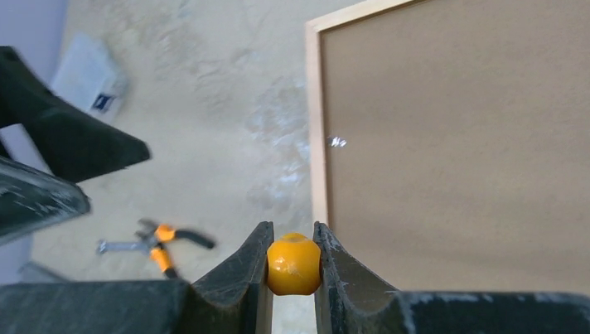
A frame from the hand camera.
[INFO] nearest to cam (point (279, 38)|point (534, 45)): point (534, 45)
[INFO] point (505, 136) z distance from camera (mm): 265
[INFO] deeper of point (43, 188) and point (222, 108): point (222, 108)
[INFO] point (513, 181) vs point (364, 140) farther: point (364, 140)
[INFO] point-to-point distance point (279, 38)–point (513, 181) (mm): 275
[INFO] d(point (364, 140), point (505, 136)) (mm): 114
